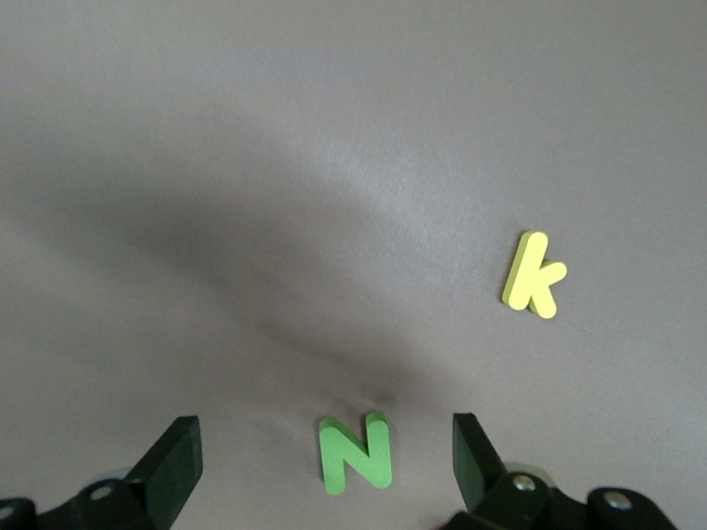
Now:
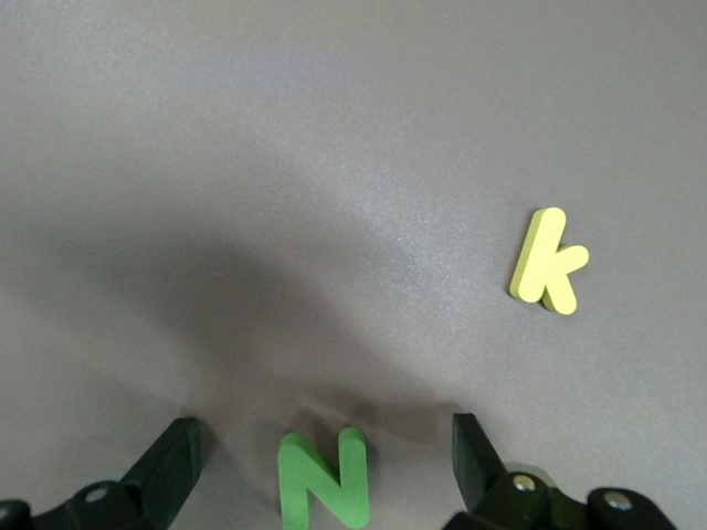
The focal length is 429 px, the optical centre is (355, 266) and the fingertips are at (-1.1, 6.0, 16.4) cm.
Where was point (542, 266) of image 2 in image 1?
[528, 280]
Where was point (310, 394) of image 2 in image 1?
[340, 386]
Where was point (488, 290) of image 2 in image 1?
[484, 299]
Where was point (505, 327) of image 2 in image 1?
[498, 328]
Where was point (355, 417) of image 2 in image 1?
[378, 403]
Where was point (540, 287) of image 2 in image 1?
[527, 297]
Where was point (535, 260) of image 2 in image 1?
[522, 275]
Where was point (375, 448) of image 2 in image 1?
[394, 425]
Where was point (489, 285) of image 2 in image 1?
[485, 294]
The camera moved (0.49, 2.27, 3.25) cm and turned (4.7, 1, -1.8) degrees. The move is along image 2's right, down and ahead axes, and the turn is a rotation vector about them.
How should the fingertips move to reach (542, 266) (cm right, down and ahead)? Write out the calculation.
Match in image 1: (528, 280)
Lens distortion: small
Without the rotation = (528, 280) rotated by (-4.7, -1, 1.8) degrees = (519, 321)
Shift in y = 321 - 266 = 55 px
Pixels from centre = 321 - 266 = 55 px
Depth = (focal length * move down - pixels from centre * move ahead) / shift = (429 * 2.27 - 55 * 3.25) / 55 = (973.83 - 178.75) / 55 = 795.08 / 55 = 14.5 cm
Right of the camera = (x - centre x) * depth / focal length = (542 - 355) * 14.5 / 429 = 6.3 cm
Down from the camera = (y - centre y) * depth / focal length = (266 - 266) * 14.5 / 429 = 0.0 cm
Offset = (right, down, depth) - fingertips = (6.3, 0.0, 14.5) - (-1.1, 6.0, 16.4) = (7.4, -6.0, -1.9) cm
Is that point where the fingertips would close? no
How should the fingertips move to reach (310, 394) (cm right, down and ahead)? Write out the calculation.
Match in image 1: (340, 386)
Lens distortion: small
Without the rotation = (340, 386) rotated by (-4.7, -1, 1.8) degrees = (328, 424)
Shift in y = 424 - 394 = 30 px
Pixels from centre = 424 - 266 = 158 px
Depth = (focal length * move down - pixels from centre * move ahead) / shift = (429 * 2.27 - 158 * 3.25) / 30 = (973.83 - 513.5) / 30 = 460.33 / 30 = 15.3 cm
Right of the camera = (x - centre x) * depth / focal length = (310 - 355) * 15.3 / 429 = -1.6 cm
Down from the camera = (y - centre y) * depth / focal length = (394 - 266) * 15.3 / 429 = 4.6 cm
Offset = (right, down, depth) - fingertips = (-1.6, 4.6, 15.3) - (-1.1, 6.0, 16.4) = (-0.5, -1.4, -1.1) cm
Is that point where the fingertips would close? maybe
